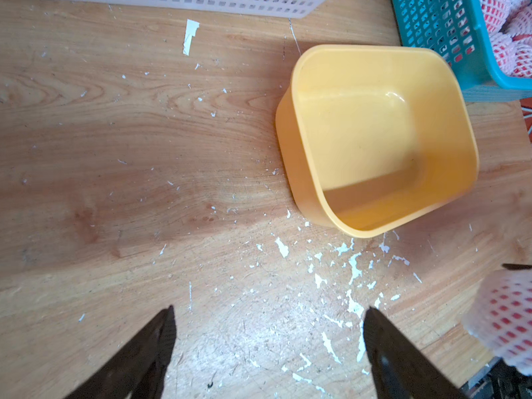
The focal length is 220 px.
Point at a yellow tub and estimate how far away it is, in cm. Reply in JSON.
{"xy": [377, 143], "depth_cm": 29.6}
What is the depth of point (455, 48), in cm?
27.3
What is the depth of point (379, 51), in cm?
22.5
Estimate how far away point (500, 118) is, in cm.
44.4
